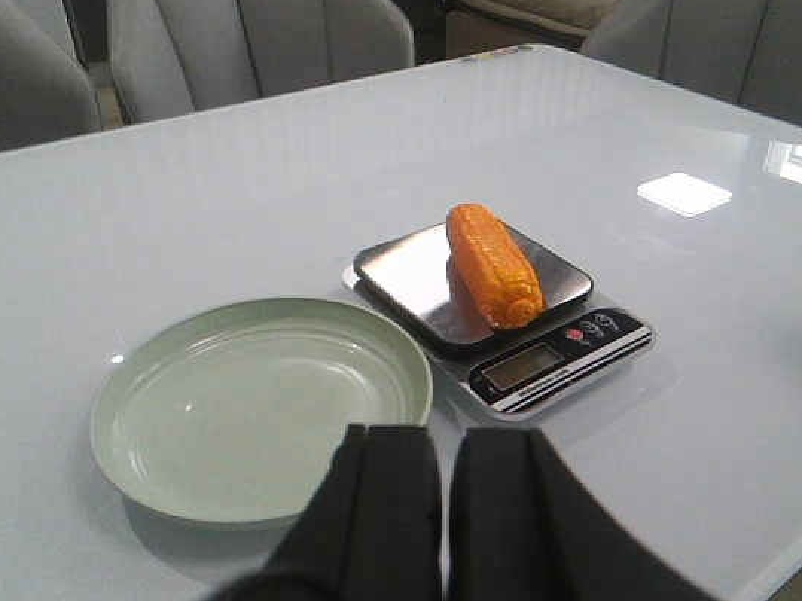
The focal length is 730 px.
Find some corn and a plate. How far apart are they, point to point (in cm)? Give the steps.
Corn: at (491, 262), depth: about 47.0 cm
Plate: at (219, 423), depth: about 44.2 cm
Offset in the image plane: about 19.3 cm
Depth offset = 47.0 - 44.2 = 2.8 cm
Total distance = sqrt(offset in the image plane^2 + depth offset^2) = sqrt(19.3^2 + 2.8^2) = 19.5 cm
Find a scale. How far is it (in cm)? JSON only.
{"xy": [517, 371], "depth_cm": 46.3}
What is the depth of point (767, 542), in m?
0.39
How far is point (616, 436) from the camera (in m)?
0.45
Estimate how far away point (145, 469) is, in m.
0.41
